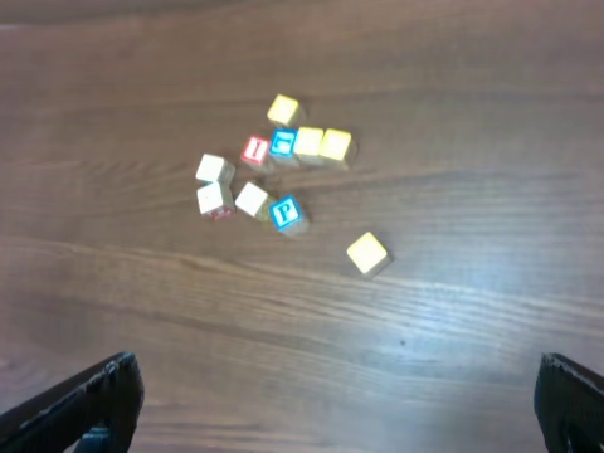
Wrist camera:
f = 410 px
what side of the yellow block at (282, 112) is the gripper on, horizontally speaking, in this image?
right

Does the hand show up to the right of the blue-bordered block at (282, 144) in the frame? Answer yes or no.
Yes.

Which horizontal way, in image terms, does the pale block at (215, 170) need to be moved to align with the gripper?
right

